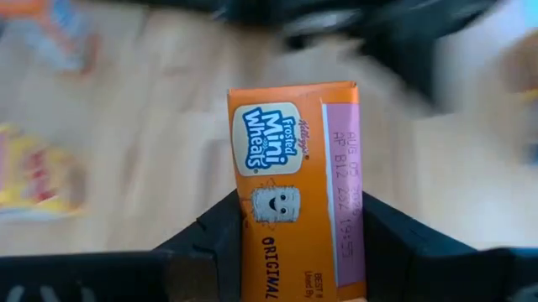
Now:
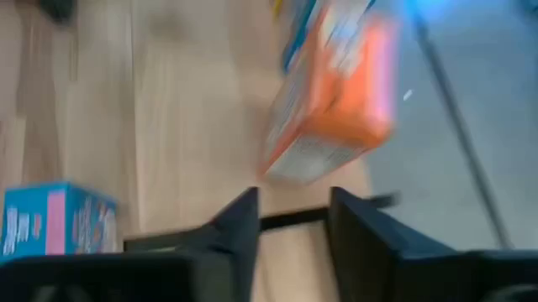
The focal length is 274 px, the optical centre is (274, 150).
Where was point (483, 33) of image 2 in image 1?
out of view
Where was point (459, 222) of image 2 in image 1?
out of view
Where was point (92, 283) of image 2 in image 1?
on the gripper
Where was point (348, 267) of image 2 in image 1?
on the gripper
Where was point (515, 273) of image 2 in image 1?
on the gripper
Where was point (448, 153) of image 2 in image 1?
out of view
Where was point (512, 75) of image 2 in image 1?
out of view
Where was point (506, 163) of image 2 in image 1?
out of view
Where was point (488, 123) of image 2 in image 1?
out of view
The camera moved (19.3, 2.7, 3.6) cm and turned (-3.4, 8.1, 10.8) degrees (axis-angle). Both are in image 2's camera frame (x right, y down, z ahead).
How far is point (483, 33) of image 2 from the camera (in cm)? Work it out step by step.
In image 1: out of view, so can't triangulate
Depth ≈ 184.7 cm
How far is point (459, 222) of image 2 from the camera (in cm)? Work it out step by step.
In image 1: out of view, so can't triangulate
Depth ≈ 133.2 cm
